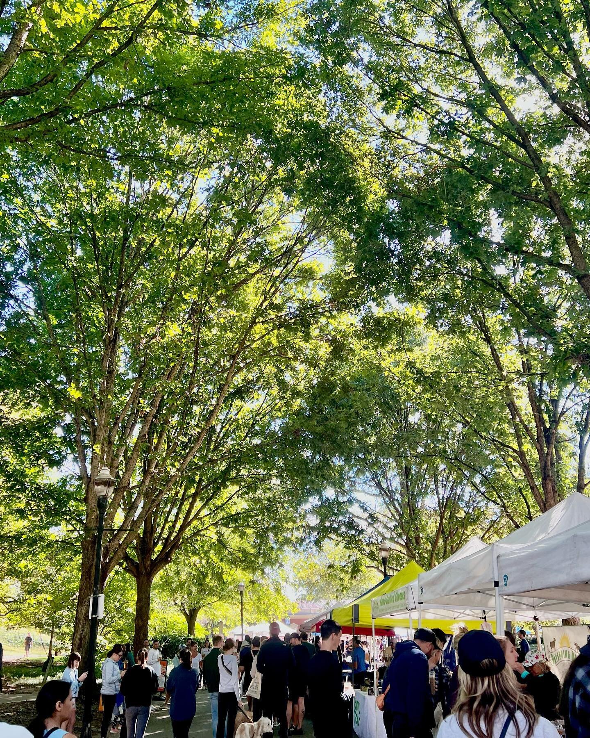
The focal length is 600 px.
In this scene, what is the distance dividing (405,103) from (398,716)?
28.6ft

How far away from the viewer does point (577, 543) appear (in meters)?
4.75

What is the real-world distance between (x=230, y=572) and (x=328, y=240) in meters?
17.1

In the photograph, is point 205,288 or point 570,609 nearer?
point 570,609

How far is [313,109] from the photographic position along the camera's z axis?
1203 centimetres

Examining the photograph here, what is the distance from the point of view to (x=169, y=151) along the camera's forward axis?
35.8 ft

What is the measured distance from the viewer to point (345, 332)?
15992 mm

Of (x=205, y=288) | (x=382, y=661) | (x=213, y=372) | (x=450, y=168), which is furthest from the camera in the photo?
(x=382, y=661)

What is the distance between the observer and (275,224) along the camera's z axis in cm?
1541

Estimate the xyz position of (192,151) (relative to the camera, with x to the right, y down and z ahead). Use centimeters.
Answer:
(-230, -489, 1345)

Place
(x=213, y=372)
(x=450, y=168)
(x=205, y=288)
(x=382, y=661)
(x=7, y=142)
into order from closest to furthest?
(x=7, y=142) < (x=450, y=168) < (x=205, y=288) < (x=213, y=372) < (x=382, y=661)

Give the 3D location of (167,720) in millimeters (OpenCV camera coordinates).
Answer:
(-3290, 9046, 15445)

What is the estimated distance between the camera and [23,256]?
1389 centimetres

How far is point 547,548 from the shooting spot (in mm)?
5277

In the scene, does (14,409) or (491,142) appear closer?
(491,142)

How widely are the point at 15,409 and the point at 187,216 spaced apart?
774cm

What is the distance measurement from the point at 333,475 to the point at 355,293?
6.42 meters

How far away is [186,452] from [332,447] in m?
4.13

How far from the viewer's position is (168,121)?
8.06 m

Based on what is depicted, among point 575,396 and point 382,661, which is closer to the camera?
point 575,396

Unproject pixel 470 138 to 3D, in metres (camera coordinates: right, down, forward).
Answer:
(2.73, -3.57, 9.28)

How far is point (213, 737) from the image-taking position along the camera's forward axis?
37.2ft

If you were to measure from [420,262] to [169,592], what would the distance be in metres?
28.1
